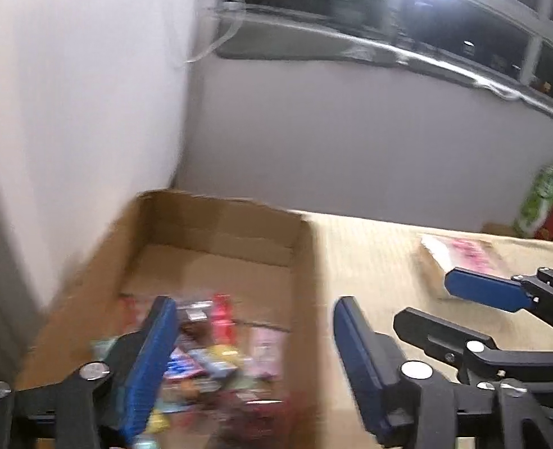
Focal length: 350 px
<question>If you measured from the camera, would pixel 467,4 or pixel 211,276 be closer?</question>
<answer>pixel 211,276</answer>
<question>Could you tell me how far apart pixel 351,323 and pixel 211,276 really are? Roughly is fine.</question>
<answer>231 mm</answer>
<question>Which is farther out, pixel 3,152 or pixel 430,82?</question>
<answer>pixel 430,82</answer>
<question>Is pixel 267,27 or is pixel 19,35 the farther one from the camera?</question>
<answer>pixel 267,27</answer>
